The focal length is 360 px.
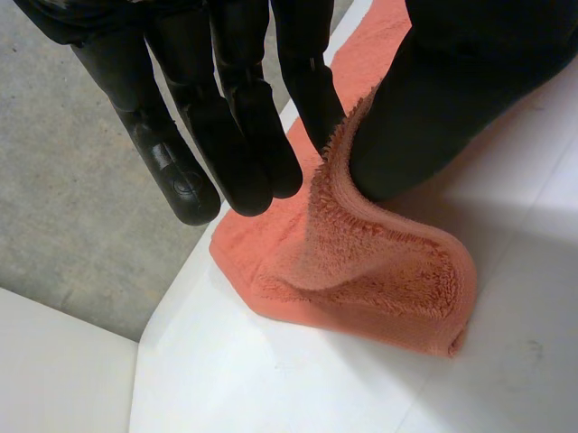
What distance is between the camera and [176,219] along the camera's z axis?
0.62m

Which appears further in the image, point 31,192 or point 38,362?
point 31,192

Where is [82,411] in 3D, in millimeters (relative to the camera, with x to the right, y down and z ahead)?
(-239, 222, 405)

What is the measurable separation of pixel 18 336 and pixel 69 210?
196 millimetres

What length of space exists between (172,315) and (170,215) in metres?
0.18

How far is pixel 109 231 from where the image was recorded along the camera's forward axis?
0.59 meters

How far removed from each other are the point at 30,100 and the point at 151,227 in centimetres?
25.7

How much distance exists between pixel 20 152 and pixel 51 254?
16.5cm

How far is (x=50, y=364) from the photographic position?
444 mm

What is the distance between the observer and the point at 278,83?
641 mm

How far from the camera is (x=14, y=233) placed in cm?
54.4

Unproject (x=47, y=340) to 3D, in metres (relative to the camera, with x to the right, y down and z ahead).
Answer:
(-0.334, 0.167, 0.484)

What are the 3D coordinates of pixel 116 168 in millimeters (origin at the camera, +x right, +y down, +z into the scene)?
(-284, -84, 576)

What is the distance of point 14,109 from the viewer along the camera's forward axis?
51.7cm

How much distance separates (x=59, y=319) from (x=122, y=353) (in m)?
0.11

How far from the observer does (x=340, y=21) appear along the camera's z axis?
65.3cm

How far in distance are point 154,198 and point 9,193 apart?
0.21 m

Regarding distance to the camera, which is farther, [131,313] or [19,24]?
[131,313]

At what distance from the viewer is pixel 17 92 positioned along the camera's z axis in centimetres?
51.4

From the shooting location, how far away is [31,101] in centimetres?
52.2
